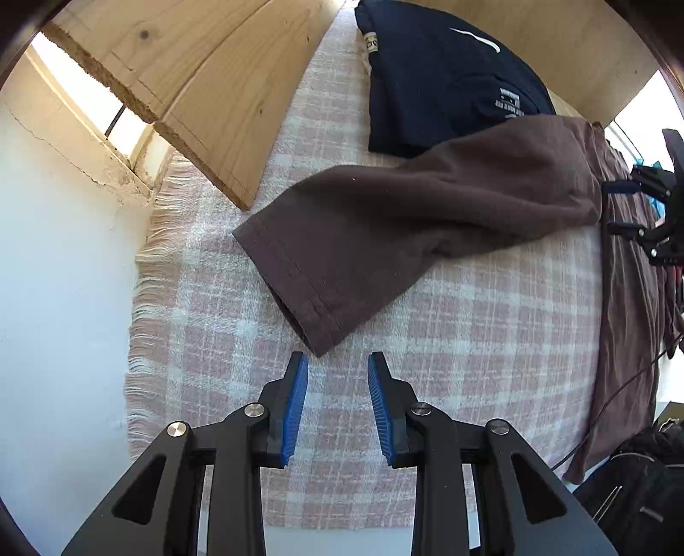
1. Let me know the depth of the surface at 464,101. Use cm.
16.2
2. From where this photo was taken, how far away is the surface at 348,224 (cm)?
15.7
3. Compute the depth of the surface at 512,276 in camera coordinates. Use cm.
16.6
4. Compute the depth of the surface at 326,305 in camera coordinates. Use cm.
14.7
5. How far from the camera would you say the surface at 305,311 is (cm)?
14.5
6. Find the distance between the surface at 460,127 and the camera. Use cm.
16.6
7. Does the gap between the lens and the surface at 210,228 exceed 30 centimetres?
no
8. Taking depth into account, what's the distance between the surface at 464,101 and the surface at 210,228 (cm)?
22.5
